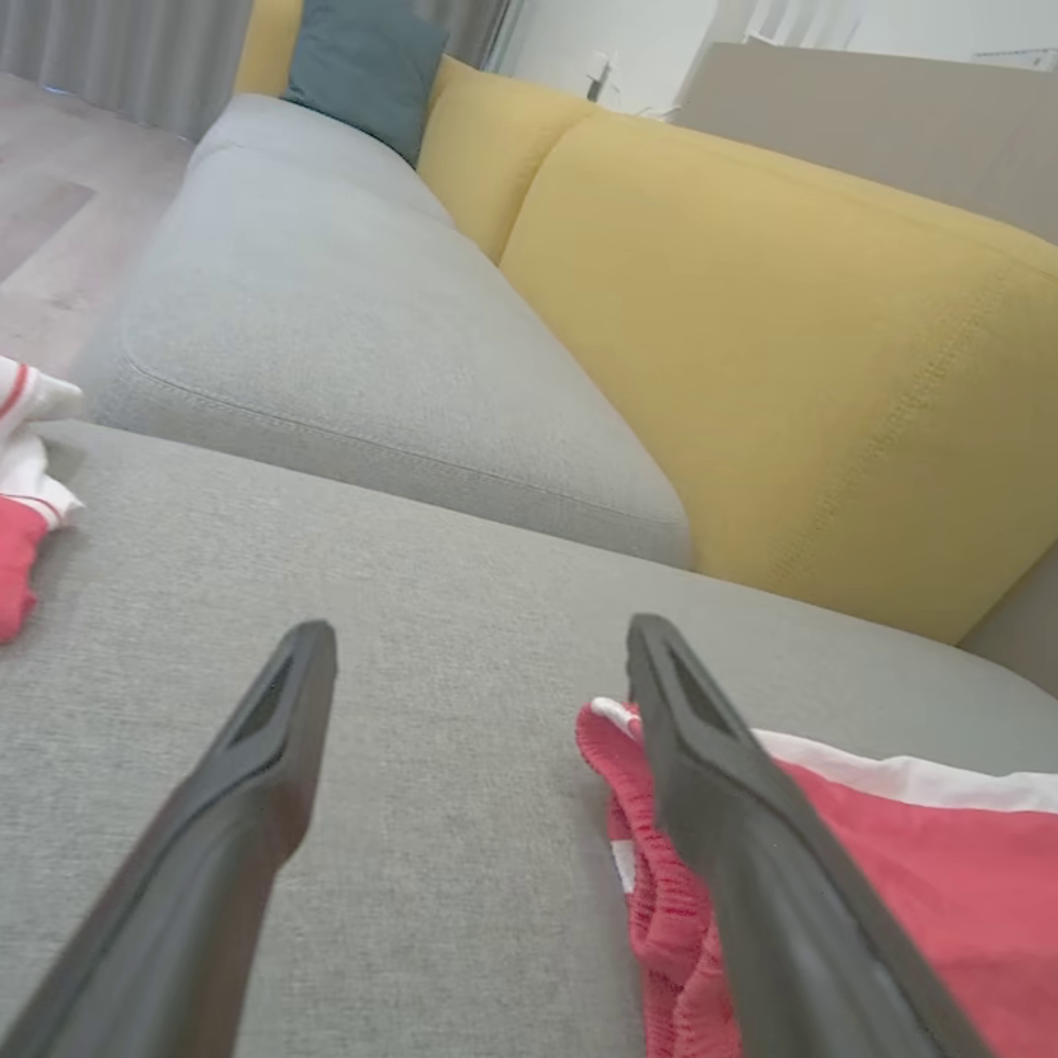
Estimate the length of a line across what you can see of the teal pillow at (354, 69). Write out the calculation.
Actual span ~ 43.7 cm
Edge pixels: (294, 54), (429, 88)
Span in pixels = sqrt((429 - 294)**2 + (88 - 54)**2) = 139 px
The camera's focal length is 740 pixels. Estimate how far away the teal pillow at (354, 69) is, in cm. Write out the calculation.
Distance = focal length * actual span / span in pixels = 740 * 43.7 / 139 = 232.6 cm
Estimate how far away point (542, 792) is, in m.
0.263
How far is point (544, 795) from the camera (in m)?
0.262
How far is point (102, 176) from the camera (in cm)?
214.8
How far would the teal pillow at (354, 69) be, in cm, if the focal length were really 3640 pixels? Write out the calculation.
Distance = focal length * actual span / span in pixels = 3640 * 43.7 / 139 = 1144.4 cm
